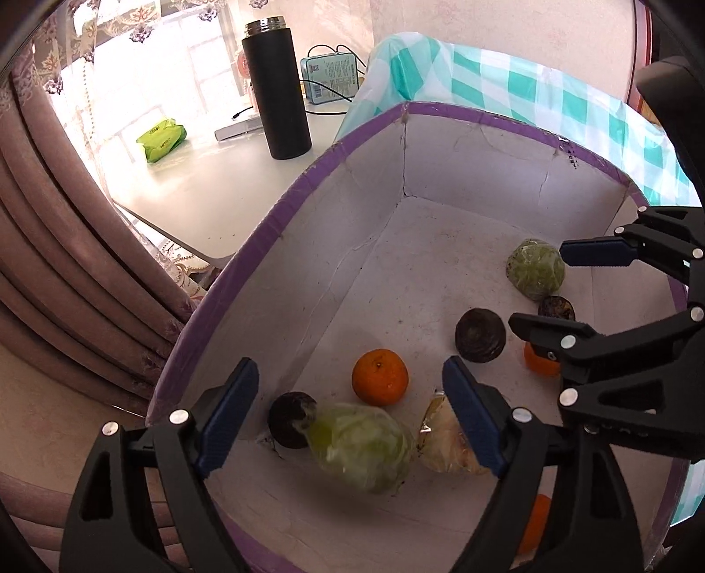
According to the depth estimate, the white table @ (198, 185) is 35.8 cm from the camera.
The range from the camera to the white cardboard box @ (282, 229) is 14.0 cm.
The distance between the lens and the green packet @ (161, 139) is 47.5 cm.
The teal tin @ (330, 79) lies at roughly 48.1 cm from the camera.
